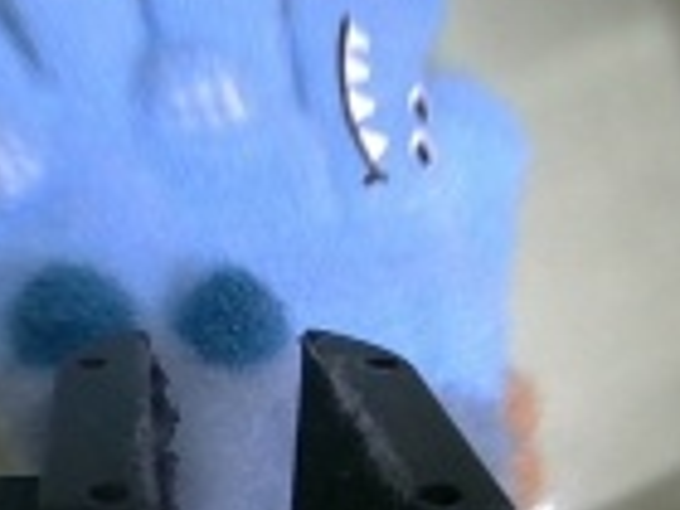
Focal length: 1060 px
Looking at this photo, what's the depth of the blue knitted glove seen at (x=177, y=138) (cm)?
Roughly 13.3 cm
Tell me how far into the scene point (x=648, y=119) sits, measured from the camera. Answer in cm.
Roughly 19.9 cm
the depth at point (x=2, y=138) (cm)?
Roughly 12.5 cm
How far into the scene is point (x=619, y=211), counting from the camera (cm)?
Roughly 19.3 cm
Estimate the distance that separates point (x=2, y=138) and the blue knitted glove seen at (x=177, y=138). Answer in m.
Roughly 0.022 m
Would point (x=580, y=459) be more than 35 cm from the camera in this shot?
No
